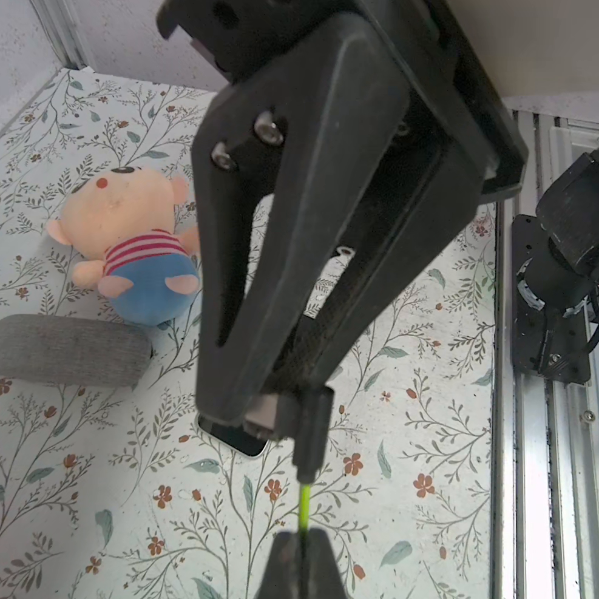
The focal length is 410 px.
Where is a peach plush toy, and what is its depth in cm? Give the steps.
Location: (115, 221)
Edge pixels: (99, 173), (175, 316)
Size in pixels = √((175 - 99)² + (316 - 173)²) = 162 px
Physical size ≈ 15.6 cm
Distance = focal length × physical size / size in pixels = 410 × 15.6 / 162 = 39.5 cm
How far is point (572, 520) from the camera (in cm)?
34.4
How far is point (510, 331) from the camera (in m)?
0.431
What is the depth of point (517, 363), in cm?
40.6
